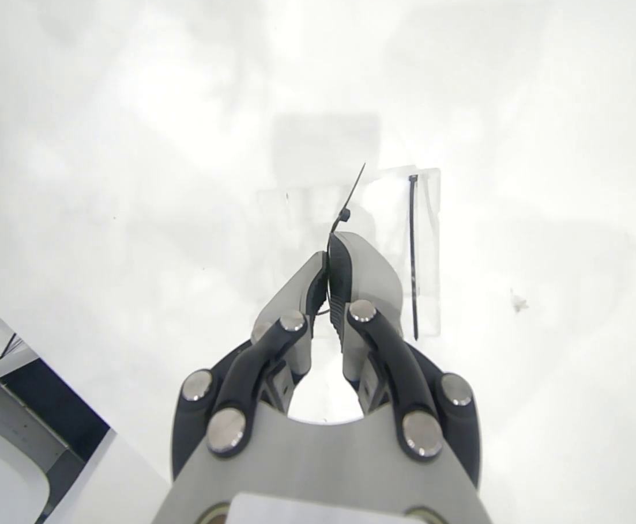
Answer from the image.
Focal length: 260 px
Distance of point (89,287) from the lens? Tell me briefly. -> Point (89,287) sits 23.3 centimeters from the camera.
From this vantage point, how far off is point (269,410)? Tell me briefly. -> From where the picture was taken, point (269,410) is about 6.6 centimeters away.
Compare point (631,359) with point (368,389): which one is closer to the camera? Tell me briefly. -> Looking at point (631,359) and point (368,389), the camera sits closer to point (368,389).
